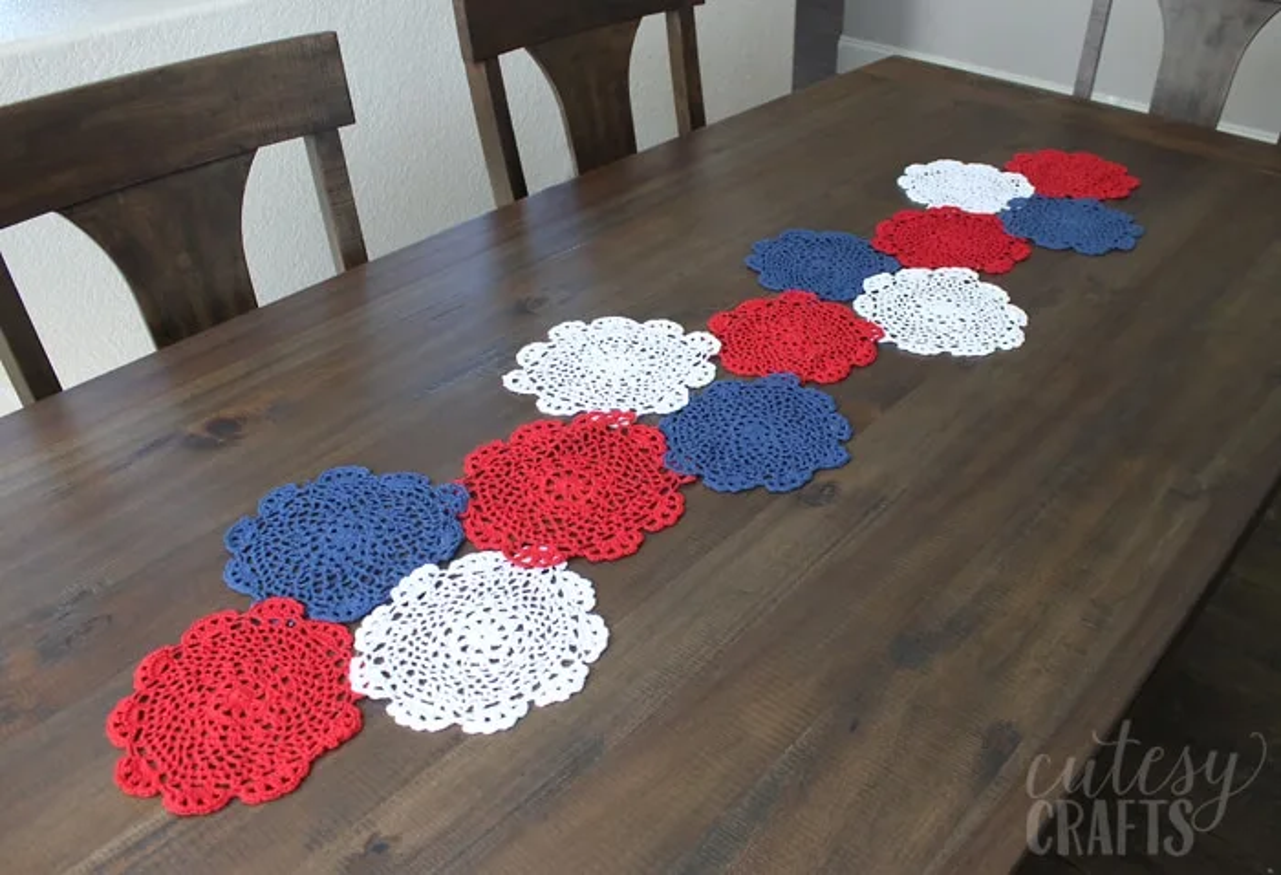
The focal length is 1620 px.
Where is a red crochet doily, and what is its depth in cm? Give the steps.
Position in the image: (235, 709)
Endpoints: (116, 775), (350, 645)
Size in the image = √((350 - 116)² + (775 - 645)²) = 268 px
True size ≈ 19.2 cm
Depth = focal length · true size / size in the image = 1620 · 19.2 / 268 = 116.1 cm
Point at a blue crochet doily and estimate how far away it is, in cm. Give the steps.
Position in the image: (343, 540)
Endpoints: (224, 570), (465, 507)
Size in the image = √((465 - 224)² + (570 - 507)²) = 249 px
True size ≈ 19.9 cm
Depth = focal length · true size / size in the image = 1620 · 19.9 / 249 = 129.5 cm
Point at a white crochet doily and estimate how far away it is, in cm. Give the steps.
Position in the image: (478, 643)
Endpoints: (352, 669), (601, 619)
Size in the image = √((601 - 352)² + (669 - 619)²) = 254 px
True size ≈ 18.9 cm
Depth = focal length · true size / size in the image = 1620 · 18.9 / 254 = 120.5 cm
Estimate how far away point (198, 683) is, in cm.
117.7
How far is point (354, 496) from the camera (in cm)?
134.0
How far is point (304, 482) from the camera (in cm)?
136.2
